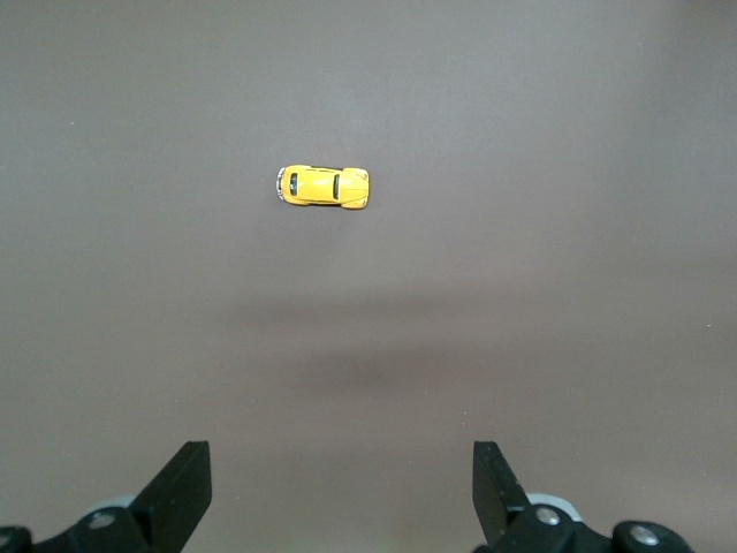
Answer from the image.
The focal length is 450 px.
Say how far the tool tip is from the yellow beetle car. 39.8 centimeters.
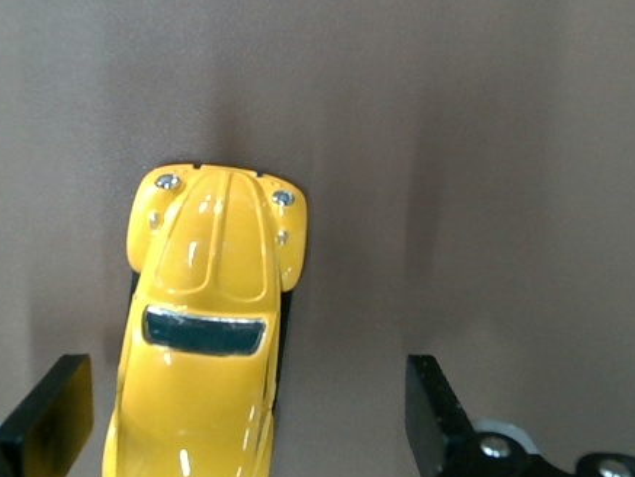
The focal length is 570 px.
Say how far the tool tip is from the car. 3.3 centimeters.
